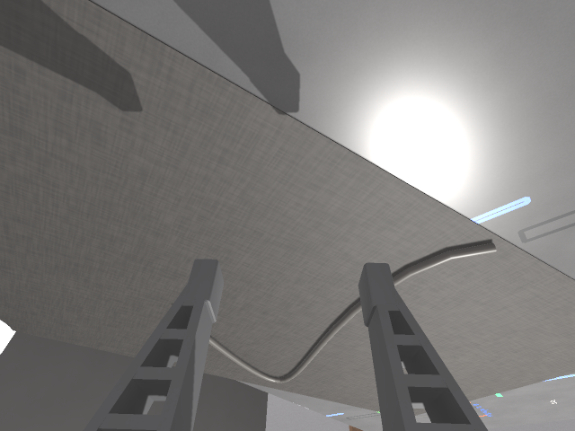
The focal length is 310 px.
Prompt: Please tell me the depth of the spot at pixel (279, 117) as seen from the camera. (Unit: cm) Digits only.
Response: 14.9

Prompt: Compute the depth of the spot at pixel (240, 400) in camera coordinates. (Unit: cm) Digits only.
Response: 83.0

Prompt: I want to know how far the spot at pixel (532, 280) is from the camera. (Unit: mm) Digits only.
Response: 236

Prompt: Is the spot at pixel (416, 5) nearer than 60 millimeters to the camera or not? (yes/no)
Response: no

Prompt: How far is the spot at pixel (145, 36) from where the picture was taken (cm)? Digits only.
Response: 12.6

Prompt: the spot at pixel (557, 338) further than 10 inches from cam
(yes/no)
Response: yes

